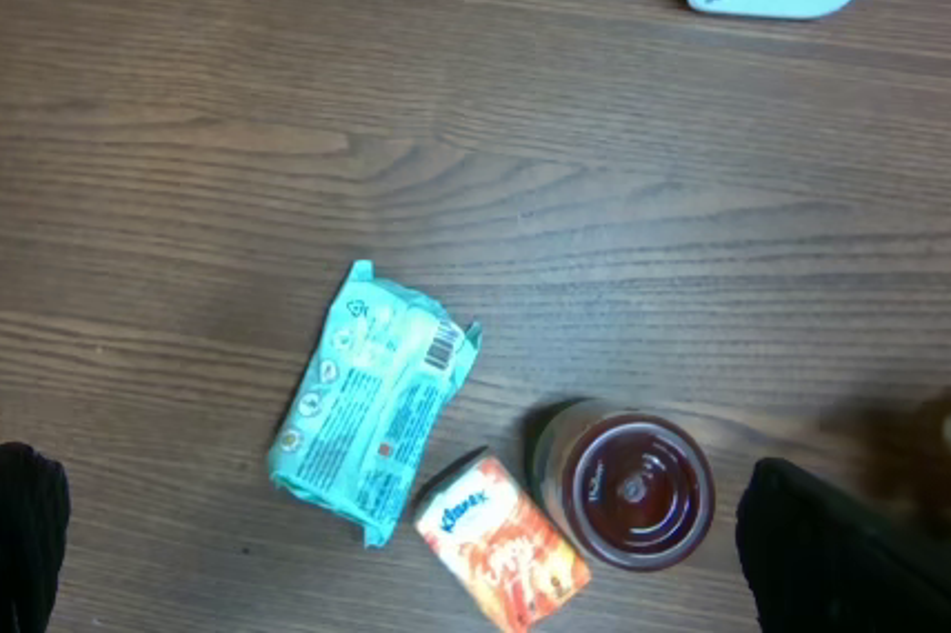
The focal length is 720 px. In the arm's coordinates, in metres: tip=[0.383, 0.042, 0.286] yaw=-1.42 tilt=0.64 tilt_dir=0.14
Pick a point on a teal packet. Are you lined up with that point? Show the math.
Teal packet: at (396, 354)
Where the gripper would land if it went straight down: (388, 401)
Offset right in the image ≈ 0.004 m
Offset up in the image ≈ 0.024 m
Image right, in the arm's axes = (cos(yaw), sin(yaw)) = (cos(-1.42), sin(-1.42)) = (0.150, -0.989)
Image up, in the arm's axes = (-sin(yaw), cos(yaw)) = (0.989, 0.150)
Move = offset right × image right + offset up × image up = 0.004 × (0.150, -0.989) + 0.024 × (0.989, 0.150) = (0.024, 0.000) m
New position = tip + move = (0.383, 0.042) + (0.024, 0.000) = (0.407, 0.042) m
Length of the move = √(0.024² + 0.000²) = 0.024 m
Lined up (within 0.02 m)? 0.024 ≥ 0.02, so no
